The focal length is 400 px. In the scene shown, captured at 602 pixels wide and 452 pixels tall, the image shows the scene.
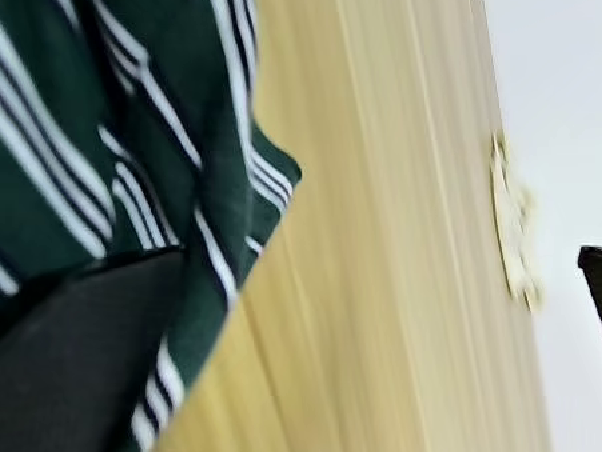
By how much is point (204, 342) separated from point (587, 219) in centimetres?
61.7

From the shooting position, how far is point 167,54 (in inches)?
3.25

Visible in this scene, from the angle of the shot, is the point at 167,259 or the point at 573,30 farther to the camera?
the point at 573,30

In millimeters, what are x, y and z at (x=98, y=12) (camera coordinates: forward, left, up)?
(77, 36, 38)

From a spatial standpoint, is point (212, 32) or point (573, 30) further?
point (573, 30)

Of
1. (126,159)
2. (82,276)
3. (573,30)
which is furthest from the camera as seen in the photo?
(573,30)

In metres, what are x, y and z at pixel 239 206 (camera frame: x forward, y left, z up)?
(0.094, 0.014, 0.005)

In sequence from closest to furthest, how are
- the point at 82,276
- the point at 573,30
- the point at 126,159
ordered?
the point at 82,276
the point at 126,159
the point at 573,30

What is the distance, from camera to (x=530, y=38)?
1.746 ft

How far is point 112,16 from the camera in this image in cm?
7.8

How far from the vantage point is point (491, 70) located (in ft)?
1.69

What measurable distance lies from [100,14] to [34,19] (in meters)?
0.01

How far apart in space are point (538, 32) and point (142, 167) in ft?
2.04

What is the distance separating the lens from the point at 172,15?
0.272ft

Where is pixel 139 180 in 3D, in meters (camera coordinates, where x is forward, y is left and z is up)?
(0.087, 0.032, 0.009)

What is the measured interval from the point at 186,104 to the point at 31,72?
0.03 metres

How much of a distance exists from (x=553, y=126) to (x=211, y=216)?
23.62 inches

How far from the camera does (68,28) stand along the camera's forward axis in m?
0.07

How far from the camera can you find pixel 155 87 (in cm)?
8.3

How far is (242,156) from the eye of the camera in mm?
95

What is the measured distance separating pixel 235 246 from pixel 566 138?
0.60 metres

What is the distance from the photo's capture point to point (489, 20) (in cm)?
55.2
